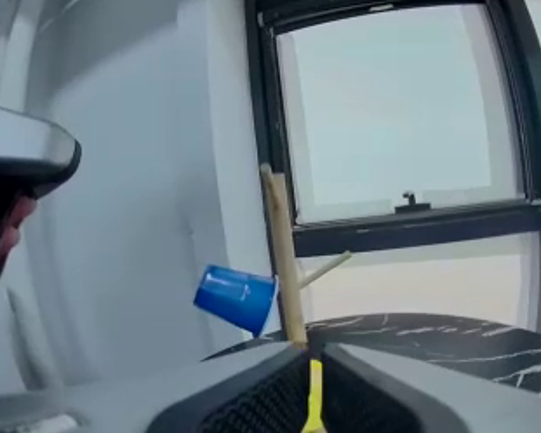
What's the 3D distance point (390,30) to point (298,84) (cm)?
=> 38.1 cm.
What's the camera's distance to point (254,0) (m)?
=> 0.778 m.
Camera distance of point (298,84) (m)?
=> 0.860 m.
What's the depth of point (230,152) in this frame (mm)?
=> 650 mm.
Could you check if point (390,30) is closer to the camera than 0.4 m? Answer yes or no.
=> No.
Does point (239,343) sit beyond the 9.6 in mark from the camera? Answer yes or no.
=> Yes.
